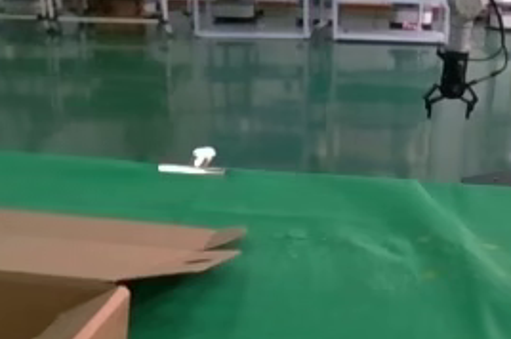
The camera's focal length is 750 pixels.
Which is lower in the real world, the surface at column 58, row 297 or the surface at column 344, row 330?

the surface at column 344, row 330

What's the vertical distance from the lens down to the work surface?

about 25.7 centimetres

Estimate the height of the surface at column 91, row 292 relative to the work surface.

about 4.2 centimetres

